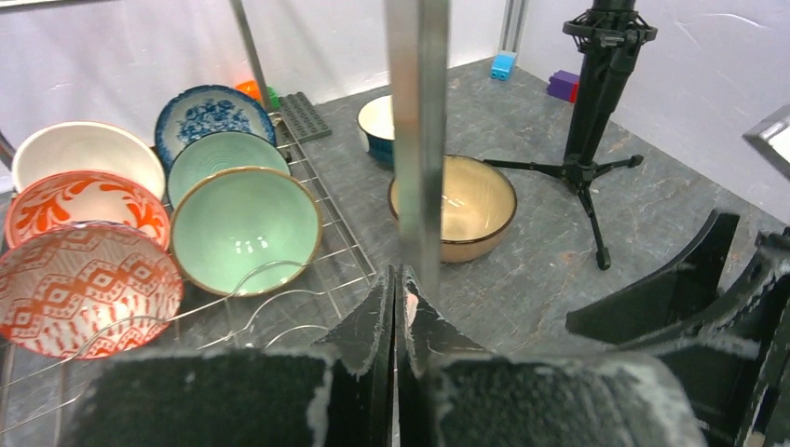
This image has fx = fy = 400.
Measured at the fingertips, my distance to the pale green bowl at (x=245, y=225) is 24.8 centimeters.
Measured at the fingertips, my distance to the red-patterned bowl at (x=91, y=286) is 31.5 centimeters.
Measured at the fingertips, my distance to the blue floral bowl at (x=212, y=109) is 39.1 centimeters.
Measured at the fingertips, my distance to the tan bowl at (x=478, y=195) is 31.5 centimeters.
